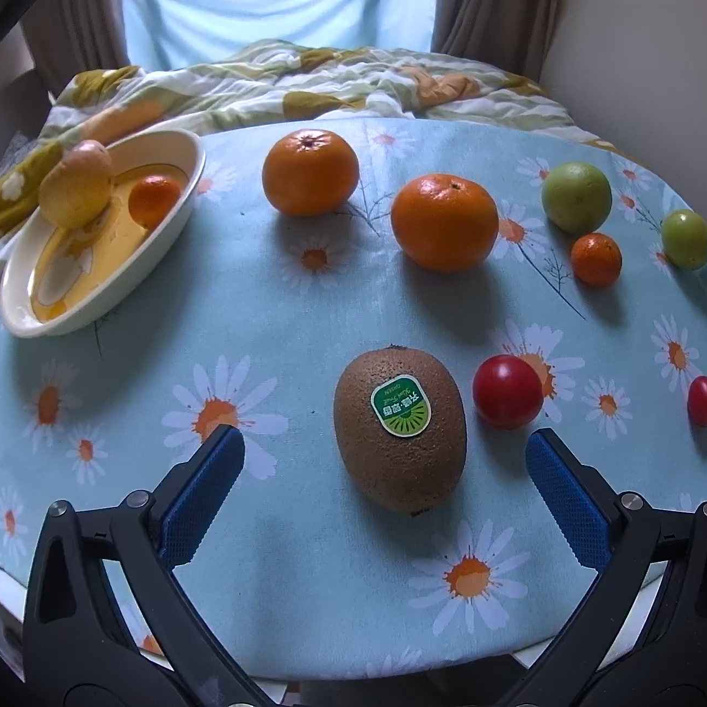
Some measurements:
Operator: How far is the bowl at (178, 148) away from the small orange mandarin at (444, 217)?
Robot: 21.8 cm
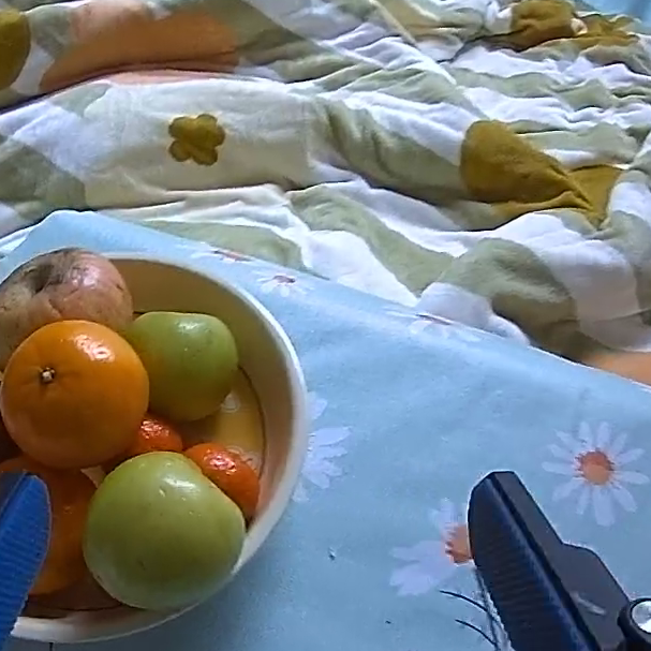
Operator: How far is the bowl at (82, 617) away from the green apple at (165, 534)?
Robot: 6.5 cm
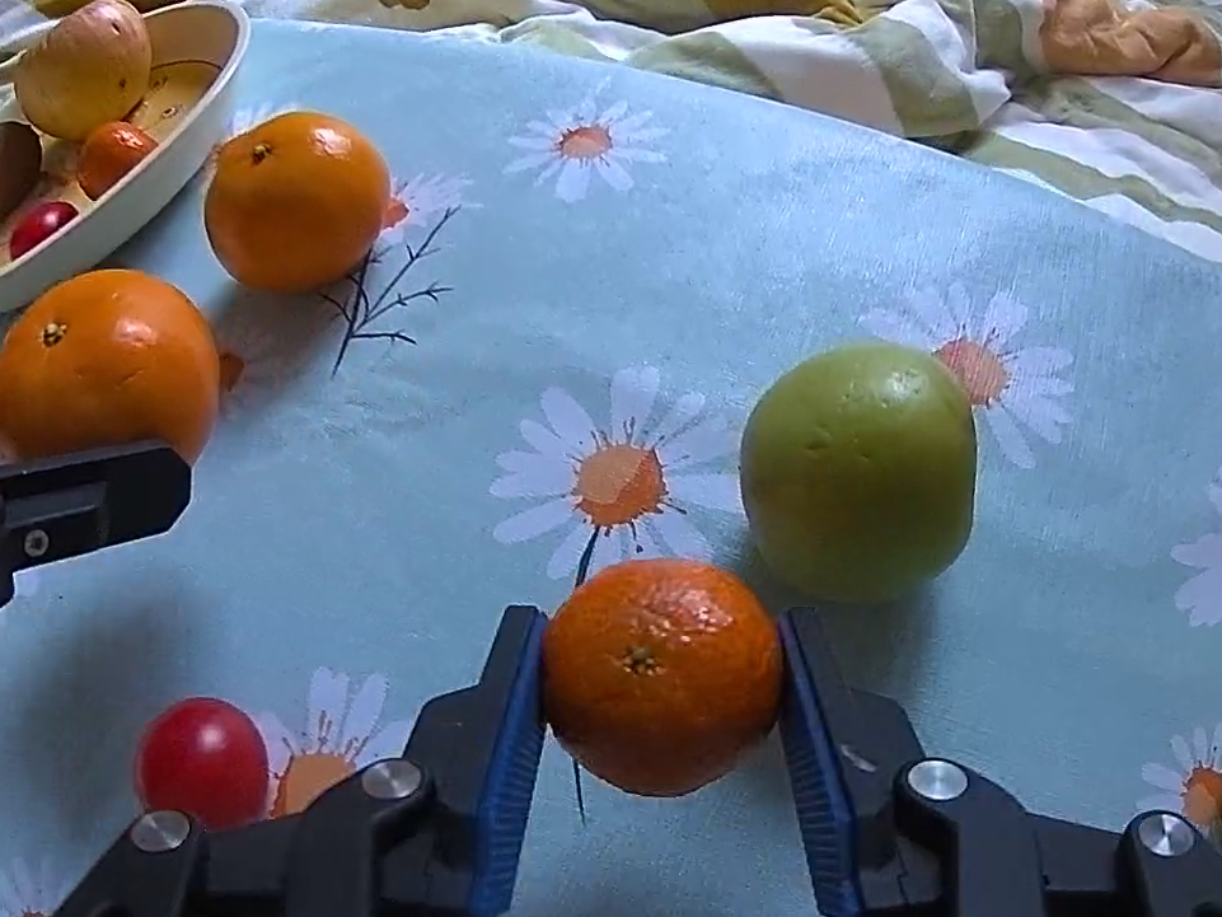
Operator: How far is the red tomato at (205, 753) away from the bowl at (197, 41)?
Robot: 33.9 cm
